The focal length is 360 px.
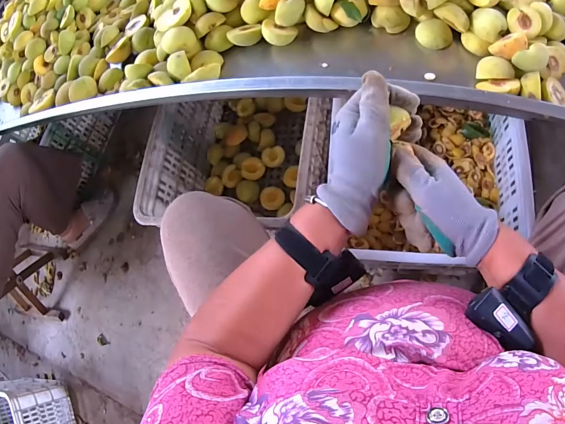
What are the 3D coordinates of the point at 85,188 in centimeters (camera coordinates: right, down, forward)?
(-69.3, -9.8, 113.3)

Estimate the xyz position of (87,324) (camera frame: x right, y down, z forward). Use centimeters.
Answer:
(-66.3, 33.7, 103.6)

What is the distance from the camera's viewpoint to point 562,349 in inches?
9.32

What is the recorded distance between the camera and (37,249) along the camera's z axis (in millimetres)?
1166

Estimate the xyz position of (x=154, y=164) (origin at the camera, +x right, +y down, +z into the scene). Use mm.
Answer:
(-289, -110, 778)

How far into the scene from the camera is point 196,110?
0.935 m

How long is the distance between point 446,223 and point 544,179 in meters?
0.698

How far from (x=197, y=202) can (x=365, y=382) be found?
0.388 metres

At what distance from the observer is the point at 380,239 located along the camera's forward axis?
2.346ft

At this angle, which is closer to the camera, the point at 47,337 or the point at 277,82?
the point at 277,82

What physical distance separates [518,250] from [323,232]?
0.609ft

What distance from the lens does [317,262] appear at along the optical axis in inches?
13.49

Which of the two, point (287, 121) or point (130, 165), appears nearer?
point (287, 121)

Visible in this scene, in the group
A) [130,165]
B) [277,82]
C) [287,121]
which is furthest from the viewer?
[130,165]

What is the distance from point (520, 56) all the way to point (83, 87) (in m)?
0.782

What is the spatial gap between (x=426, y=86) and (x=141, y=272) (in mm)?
932

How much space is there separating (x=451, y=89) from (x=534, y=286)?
0.274 metres

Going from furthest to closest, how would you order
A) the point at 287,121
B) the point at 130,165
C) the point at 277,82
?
the point at 130,165
the point at 287,121
the point at 277,82

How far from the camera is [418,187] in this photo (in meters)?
0.318

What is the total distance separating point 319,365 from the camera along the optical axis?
0.238m

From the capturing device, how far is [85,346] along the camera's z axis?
3.349 feet

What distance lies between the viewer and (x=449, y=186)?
309 mm
